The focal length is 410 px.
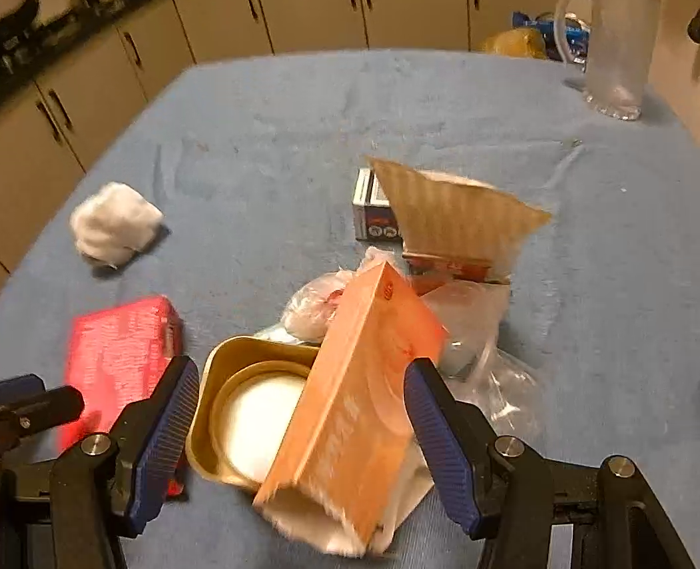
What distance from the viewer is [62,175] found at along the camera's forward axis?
902mm

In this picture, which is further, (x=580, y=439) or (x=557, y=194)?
(x=557, y=194)

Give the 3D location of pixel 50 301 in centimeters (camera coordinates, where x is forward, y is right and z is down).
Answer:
(27.5, -24.8, 1.9)

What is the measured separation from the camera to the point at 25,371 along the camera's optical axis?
234 mm

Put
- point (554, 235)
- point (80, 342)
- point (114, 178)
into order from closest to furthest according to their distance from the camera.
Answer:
1. point (80, 342)
2. point (554, 235)
3. point (114, 178)

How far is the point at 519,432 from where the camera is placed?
19.5 cm

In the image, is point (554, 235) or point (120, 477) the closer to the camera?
point (120, 477)

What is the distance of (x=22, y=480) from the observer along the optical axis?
57mm

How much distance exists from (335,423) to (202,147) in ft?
1.170

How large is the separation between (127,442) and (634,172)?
42.0cm

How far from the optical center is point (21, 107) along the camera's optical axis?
0.707m

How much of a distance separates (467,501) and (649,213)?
1.081ft

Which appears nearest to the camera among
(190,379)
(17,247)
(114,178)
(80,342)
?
(190,379)

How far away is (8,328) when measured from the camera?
0.848 feet

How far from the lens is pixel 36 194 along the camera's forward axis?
2.703ft

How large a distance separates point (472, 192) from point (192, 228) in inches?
9.44

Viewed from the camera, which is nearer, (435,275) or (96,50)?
(435,275)

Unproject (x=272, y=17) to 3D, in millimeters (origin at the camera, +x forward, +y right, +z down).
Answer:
(1245, -258, -974)

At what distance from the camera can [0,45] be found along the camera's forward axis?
2.386ft

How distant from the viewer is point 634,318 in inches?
8.89

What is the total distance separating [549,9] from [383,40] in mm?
623

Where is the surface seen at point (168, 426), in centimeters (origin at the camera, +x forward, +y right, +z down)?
(8.6, -4.2, 3.4)

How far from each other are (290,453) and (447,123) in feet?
1.143
